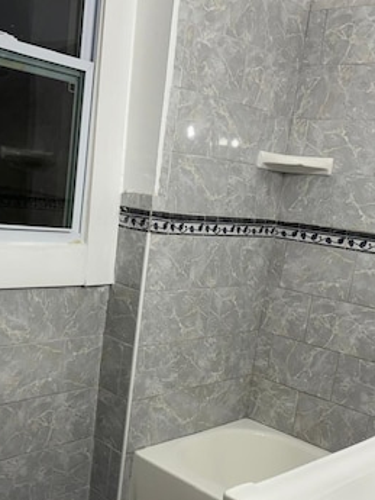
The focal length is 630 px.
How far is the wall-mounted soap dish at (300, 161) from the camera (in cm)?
246.5
